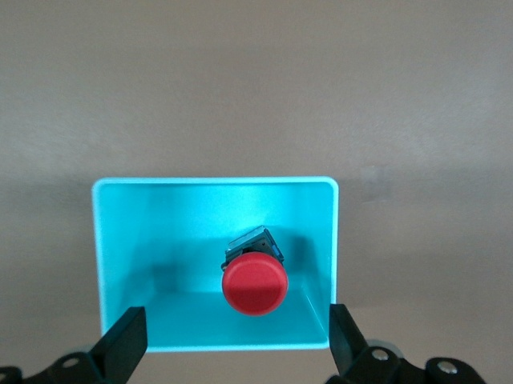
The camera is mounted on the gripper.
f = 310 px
range to the red cap at (255, 286) from gripper tips (centimetres)	1.8
